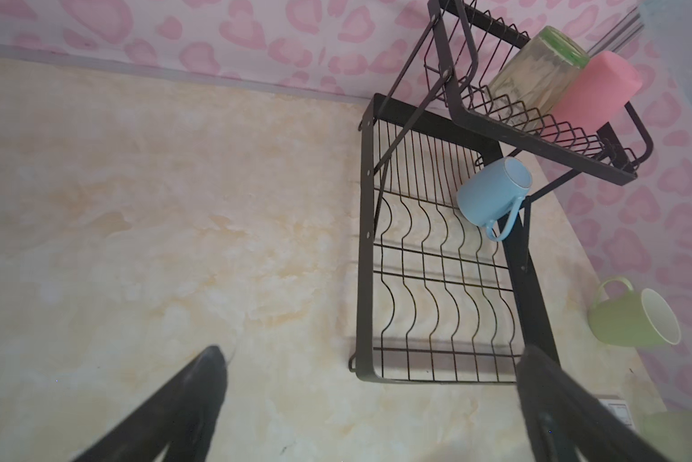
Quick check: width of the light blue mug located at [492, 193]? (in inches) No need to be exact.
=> Just about 5in.
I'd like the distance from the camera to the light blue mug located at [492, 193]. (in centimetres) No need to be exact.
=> The camera is 48cm from the light blue mug located at [492, 193].
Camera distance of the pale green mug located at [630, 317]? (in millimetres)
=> Estimated at 504mm.
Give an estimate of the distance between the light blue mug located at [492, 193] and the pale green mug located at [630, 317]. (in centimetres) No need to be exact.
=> About 31cm, straight-line.
